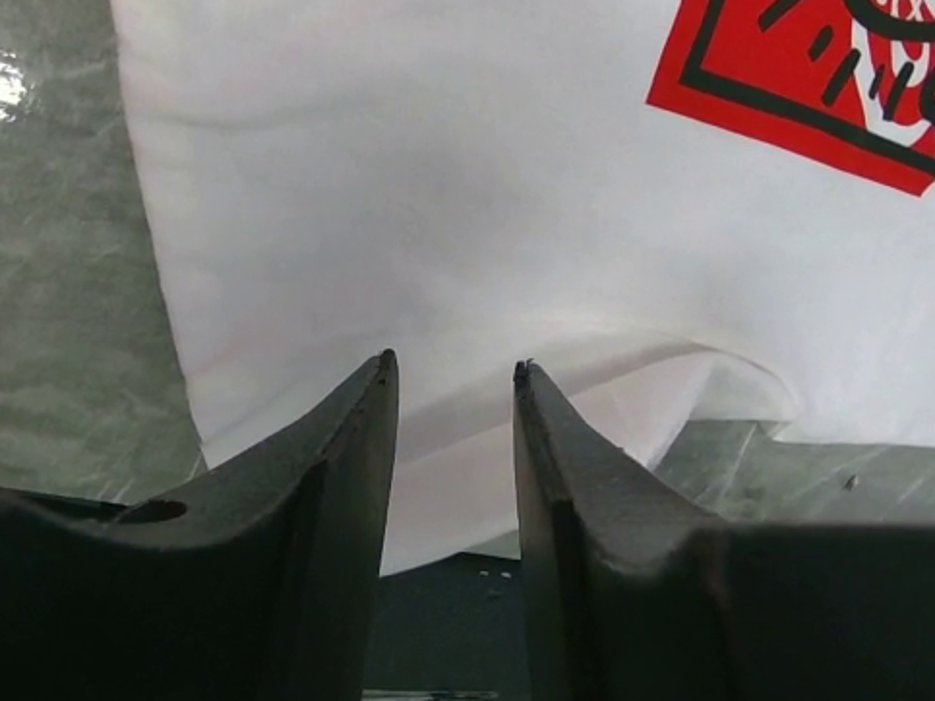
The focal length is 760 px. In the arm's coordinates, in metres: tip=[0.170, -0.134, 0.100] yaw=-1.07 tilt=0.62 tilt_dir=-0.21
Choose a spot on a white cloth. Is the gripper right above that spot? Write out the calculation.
White cloth: pixel (395, 24)
Going straight down, the gripper lands at: (338, 226)
Gap right in the image: about 0.020 m
Gap up in the image: about 0.057 m
Image right, in the arm's axes = (cos(yaw), sin(yaw)) = (cos(-1.07), sin(-1.07)) = (0.480, -0.877)
Image up, in the arm's axes = (-sin(yaw), cos(yaw)) = (0.877, 0.480)
Move = gap right * image right + gap up * image up = 0.020 * (0.480, -0.877) + 0.057 * (0.877, 0.480) = (0.060, 0.010) m
Target = tip + move = (0.170, -0.134) + (0.060, 0.010) = (0.230, -0.124) m
Distance to move = sqrt(0.060^2 + 0.010^2) = 0.061 m
Lined up (within 0.02 m)? 0.061 >= 0.02, so no
